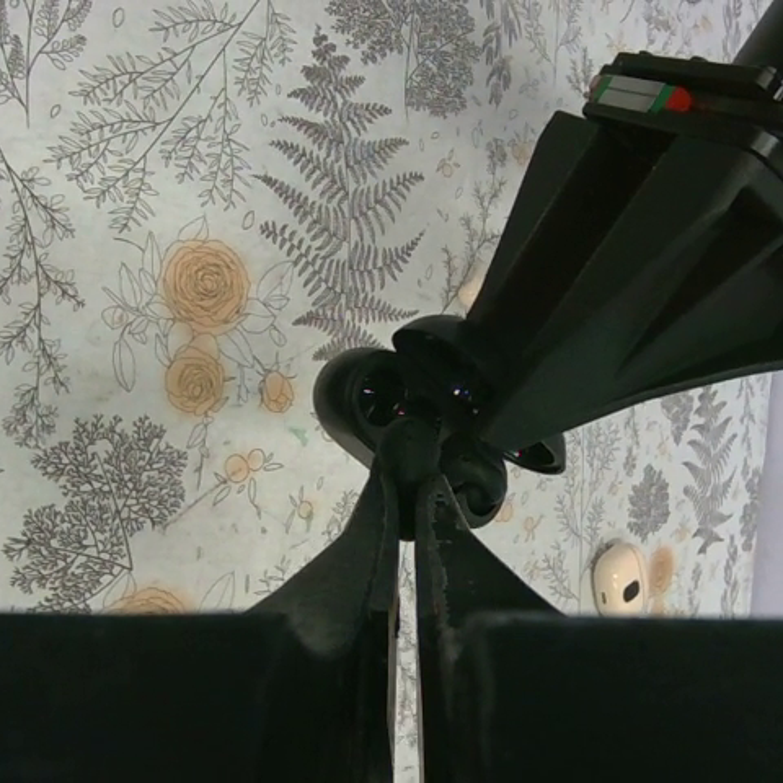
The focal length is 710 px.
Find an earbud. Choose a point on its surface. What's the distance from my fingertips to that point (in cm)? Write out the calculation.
Where the fingertips would meet: pixel (407, 486), depth: about 14.9 cm
Earbud: pixel (619, 570), depth: about 48.6 cm
Ahead = object depth - fingertip depth = 48.6 - 14.9 = 33.7 cm
Right of the fingertips: about 14.4 cm
Down from the fingertips: about 9.9 cm
Distance = sqrt(ahead^2 + right^2 + down^2) = sqrt(33.7^2 + 14.4^2 + 9.9^2) = 38.0 cm
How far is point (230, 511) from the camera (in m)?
0.310
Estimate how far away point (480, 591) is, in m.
0.083
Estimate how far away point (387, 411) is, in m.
0.172
